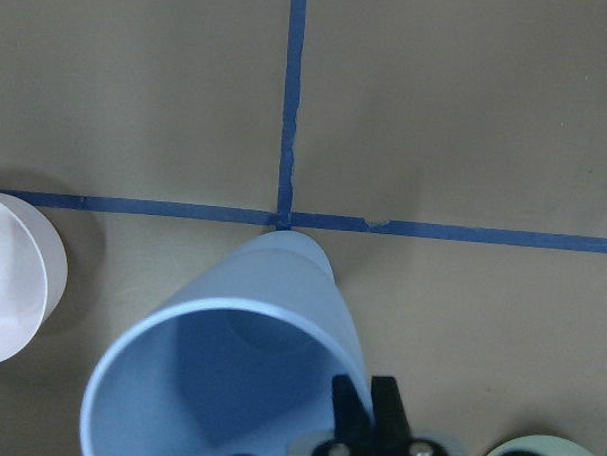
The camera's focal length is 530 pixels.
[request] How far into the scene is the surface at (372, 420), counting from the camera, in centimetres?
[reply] Somewhere near 13.6 centimetres.
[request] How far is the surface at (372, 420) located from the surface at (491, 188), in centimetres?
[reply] Around 23.6 centimetres.
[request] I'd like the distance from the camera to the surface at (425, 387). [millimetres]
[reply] That's 366 millimetres.
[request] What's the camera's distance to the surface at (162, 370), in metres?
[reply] Around 0.183 metres.
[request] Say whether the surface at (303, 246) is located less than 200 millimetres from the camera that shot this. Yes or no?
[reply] No.
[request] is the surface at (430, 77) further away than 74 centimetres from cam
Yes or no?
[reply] No.
